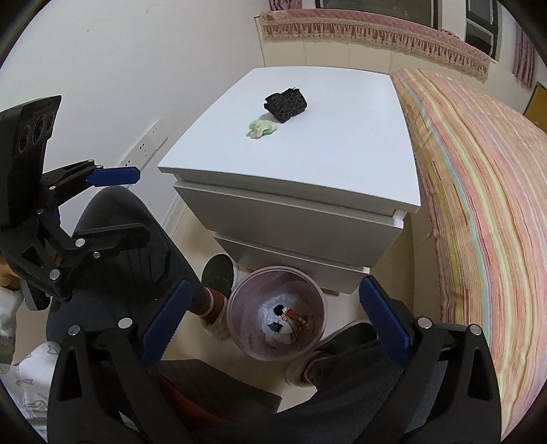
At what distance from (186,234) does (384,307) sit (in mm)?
836

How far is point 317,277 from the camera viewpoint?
47.3cm

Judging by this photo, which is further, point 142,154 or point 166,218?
point 166,218

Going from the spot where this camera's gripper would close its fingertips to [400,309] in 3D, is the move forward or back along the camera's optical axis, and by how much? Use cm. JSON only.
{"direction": "back", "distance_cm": 5.5}

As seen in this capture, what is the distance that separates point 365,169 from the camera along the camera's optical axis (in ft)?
0.672

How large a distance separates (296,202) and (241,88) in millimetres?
296

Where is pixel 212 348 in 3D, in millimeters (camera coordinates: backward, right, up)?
(-549, -189, -391)

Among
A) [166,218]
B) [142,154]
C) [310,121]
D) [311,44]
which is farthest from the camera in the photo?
[311,44]

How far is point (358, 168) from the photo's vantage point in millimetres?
207

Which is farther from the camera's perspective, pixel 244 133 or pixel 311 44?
pixel 311 44

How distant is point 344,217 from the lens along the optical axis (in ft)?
0.775

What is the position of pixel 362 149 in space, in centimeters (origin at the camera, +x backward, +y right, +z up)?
(-22.1, 10.4, 8.5)

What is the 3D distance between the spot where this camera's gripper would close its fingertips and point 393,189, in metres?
0.150

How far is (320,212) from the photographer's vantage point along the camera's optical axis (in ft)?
0.794

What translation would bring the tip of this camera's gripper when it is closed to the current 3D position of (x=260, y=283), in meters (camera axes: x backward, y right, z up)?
(-0.362, -0.032, -0.112)

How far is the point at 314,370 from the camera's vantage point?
1.184 ft

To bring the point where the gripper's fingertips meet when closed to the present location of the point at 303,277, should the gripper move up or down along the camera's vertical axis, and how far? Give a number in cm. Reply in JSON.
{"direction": "down", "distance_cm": 8.0}

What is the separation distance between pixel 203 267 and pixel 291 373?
464 mm

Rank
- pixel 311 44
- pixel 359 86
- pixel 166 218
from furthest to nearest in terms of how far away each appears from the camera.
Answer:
pixel 311 44, pixel 166 218, pixel 359 86

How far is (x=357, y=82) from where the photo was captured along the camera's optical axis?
0.325 m

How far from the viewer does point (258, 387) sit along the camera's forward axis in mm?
470

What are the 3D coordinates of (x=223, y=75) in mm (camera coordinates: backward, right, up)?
(-938, -278, 808)

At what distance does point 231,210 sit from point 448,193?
412mm

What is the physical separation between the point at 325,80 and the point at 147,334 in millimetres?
454

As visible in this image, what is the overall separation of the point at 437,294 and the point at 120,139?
90.5 cm

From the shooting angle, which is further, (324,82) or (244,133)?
(324,82)

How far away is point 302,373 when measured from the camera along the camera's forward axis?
0.417 m
